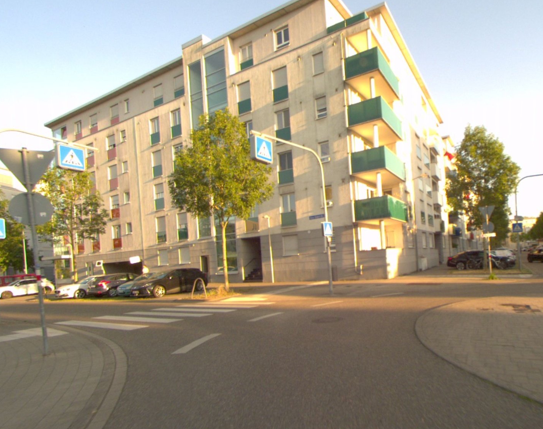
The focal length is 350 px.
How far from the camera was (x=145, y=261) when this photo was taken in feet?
111

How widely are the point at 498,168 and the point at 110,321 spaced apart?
19658mm

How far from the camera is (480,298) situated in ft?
32.9

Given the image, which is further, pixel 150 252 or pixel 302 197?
pixel 150 252

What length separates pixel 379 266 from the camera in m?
19.3

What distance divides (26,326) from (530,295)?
15.9 meters

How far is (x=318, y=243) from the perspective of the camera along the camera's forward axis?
2215 centimetres

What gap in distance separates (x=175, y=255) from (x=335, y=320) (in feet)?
79.7

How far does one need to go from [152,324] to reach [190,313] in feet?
6.84

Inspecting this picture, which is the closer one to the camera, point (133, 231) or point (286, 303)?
point (286, 303)

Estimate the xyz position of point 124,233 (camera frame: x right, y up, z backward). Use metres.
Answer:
(-12.92, -2.00, -36.03)

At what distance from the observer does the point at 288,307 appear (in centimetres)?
1220

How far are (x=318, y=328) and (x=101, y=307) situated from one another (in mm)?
13858

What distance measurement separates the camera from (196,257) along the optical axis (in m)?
29.6

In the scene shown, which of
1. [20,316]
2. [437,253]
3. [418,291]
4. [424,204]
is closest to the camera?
[418,291]

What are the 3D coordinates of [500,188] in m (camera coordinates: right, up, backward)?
(13.13, 1.67, -18.02)

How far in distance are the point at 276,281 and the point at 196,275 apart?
5218 mm

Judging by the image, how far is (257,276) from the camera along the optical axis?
2604 centimetres

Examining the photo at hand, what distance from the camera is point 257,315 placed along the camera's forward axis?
36.1 ft

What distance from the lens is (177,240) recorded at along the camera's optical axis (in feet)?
102

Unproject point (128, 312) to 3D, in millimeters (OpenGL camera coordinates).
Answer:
(-5399, -3917, -14926)

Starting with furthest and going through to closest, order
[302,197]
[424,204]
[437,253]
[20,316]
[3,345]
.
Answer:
[437,253], [424,204], [302,197], [20,316], [3,345]

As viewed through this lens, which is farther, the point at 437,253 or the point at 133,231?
the point at 133,231
